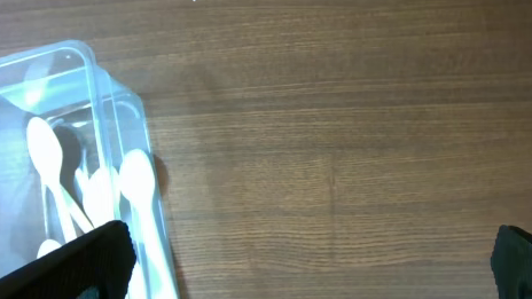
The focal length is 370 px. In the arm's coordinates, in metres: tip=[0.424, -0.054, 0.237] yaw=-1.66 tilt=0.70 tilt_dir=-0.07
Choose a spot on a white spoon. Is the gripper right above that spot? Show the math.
White spoon: at (135, 171)
Spot straight below the gripper: (318, 218)
Error right in the image ≈ -0.168 m
Error up in the image ≈ 0.041 m
Image right, in the arm's axes = (cos(yaw), sin(yaw)) = (cos(-1.66), sin(-1.66)) = (-0.089, -0.996)
Image up, in the arm's axes = (-sin(yaw), cos(yaw)) = (0.996, -0.089)
Move = error right × image right + error up × image up = -0.168 × (-0.089, -0.996) + 0.041 × (0.996, -0.089) = (0.056, 0.164) m
Goal = tip + move = (0.424, -0.054) + (0.056, 0.164) = (0.480, 0.110) m
Length of the move = √(0.056² + 0.164²) = 0.173 m
Lined up (within 0.02 m)? 0.173 ≥ 0.02, so no
